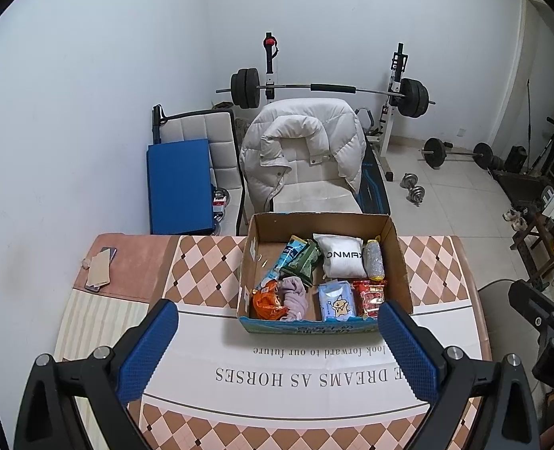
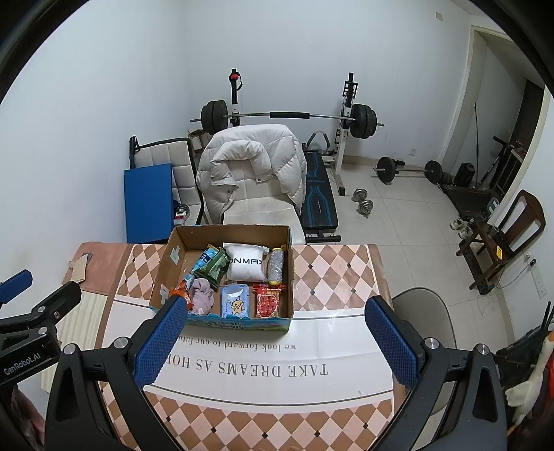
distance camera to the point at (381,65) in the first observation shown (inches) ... 62.1
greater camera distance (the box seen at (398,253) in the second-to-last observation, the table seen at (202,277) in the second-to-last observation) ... table
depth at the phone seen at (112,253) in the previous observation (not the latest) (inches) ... 24.5
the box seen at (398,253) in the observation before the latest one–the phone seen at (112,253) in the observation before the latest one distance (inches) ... 30.5
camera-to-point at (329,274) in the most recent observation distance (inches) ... 22.8
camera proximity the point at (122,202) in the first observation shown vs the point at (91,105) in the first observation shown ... point at (91,105) in the first observation shown
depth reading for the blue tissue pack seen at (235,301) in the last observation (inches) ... 19.5
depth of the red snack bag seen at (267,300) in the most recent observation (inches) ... 19.2
